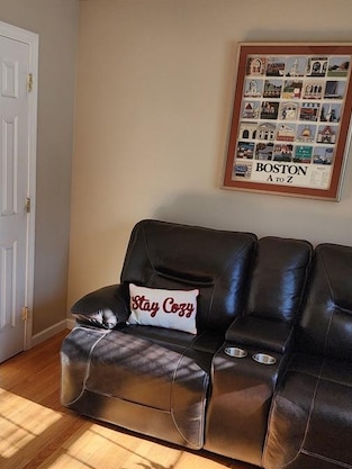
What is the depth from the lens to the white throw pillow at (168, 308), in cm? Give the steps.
Edge pixels: (129, 306), (197, 312)
True size across the view ≈ 38.1 cm
Apparent size = √((197 - 129)² + (312 - 306)²) = 68 px
Focal length ≈ 480 px
Distance from the camera = focal length × true size / apparent size = 480 × 38.1 / 68 = 268.9 cm
